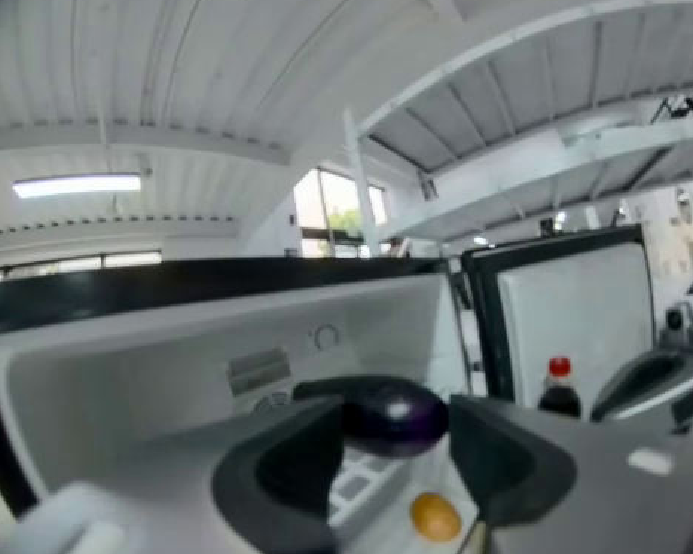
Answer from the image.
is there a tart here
no
What distance is the surface at (x=283, y=115) from the camera at in inches?
70.0 inches
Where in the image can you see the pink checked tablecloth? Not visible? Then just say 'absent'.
absent
Estimate how far from the lens the eggplant is. Answer in inches. Not visible? Then just say 'absent'.
3.4 inches
